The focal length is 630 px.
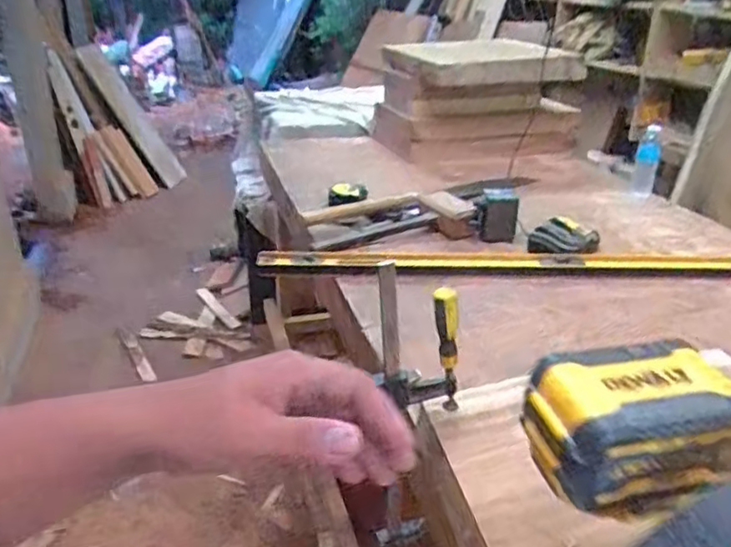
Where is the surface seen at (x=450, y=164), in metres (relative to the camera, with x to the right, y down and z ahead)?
(0.263, -0.339, 1.961)

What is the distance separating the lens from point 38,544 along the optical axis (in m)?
1.614

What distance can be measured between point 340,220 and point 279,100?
45.94 inches

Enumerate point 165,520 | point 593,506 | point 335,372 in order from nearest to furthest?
point 335,372
point 593,506
point 165,520

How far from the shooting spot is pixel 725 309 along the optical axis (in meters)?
1.109

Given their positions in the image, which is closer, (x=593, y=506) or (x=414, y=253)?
(x=593, y=506)

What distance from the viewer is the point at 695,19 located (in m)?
2.424

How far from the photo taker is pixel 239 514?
1713mm

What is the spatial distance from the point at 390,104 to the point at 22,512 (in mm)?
1811

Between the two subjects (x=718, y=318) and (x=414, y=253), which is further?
(x=414, y=253)

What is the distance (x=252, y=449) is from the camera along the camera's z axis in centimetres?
32.6

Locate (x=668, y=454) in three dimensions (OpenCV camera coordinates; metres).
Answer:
(0.189, 0.112, 0.392)

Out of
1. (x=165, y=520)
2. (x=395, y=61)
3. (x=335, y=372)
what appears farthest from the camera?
(x=395, y=61)

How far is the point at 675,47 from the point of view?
247.6 centimetres

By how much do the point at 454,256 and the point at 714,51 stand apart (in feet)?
5.982

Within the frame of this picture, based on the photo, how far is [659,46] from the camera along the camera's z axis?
2581 millimetres

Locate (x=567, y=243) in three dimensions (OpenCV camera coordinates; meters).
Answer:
(0.400, -0.059, 1.252)

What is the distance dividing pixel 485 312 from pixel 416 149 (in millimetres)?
947

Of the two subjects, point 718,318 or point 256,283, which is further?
point 256,283

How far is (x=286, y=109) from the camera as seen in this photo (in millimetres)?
2378

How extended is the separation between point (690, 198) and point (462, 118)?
117.1 centimetres

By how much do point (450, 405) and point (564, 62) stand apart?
4.621ft

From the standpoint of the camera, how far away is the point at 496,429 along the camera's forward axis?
71.7cm
